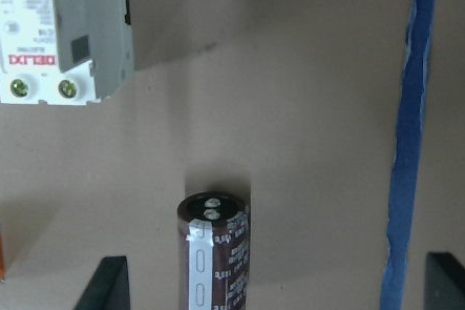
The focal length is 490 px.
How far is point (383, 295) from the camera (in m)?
0.224
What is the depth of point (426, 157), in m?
0.205
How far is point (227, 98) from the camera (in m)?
0.208
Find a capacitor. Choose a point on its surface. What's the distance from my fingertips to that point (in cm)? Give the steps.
Where the fingertips would meet: pixel (272, 265), depth ≈ 16.0 cm
Capacitor: pixel (214, 220), depth ≈ 19.8 cm
Forward = object depth − fingertip depth = 19.8 − 16.0 = 3.8 cm
Right of the fingertips ≈ -2.1 cm
Down from the fingertips ≈ -0.5 cm
Total distance = √(forward² + right² + down²) = √(3.8² + (-2.1)² + (-0.5)²) = 4.4 cm
